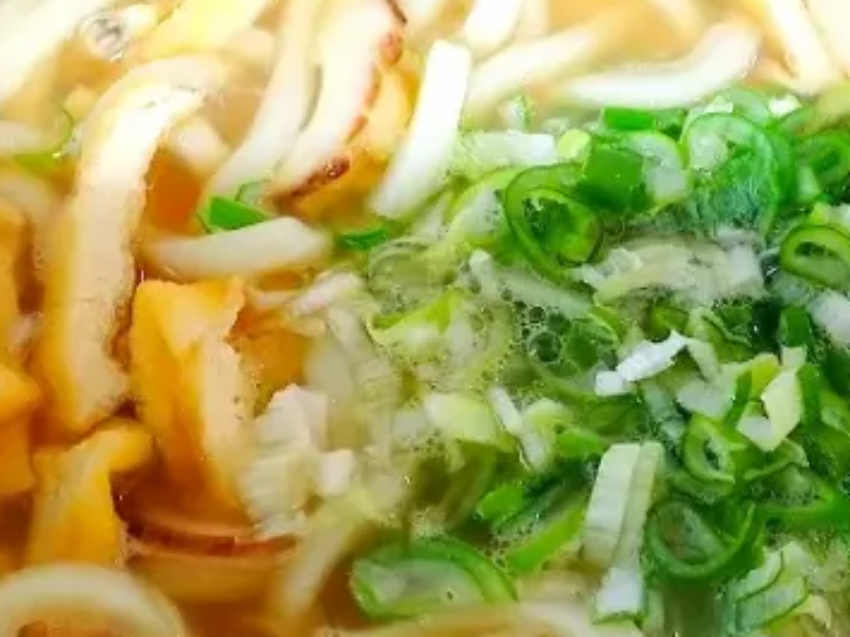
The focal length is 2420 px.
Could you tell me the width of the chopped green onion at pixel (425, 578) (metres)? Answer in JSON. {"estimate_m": 0.011}
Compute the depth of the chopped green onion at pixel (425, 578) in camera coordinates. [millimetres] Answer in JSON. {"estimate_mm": 343}
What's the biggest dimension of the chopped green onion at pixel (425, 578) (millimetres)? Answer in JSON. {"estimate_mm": 22}
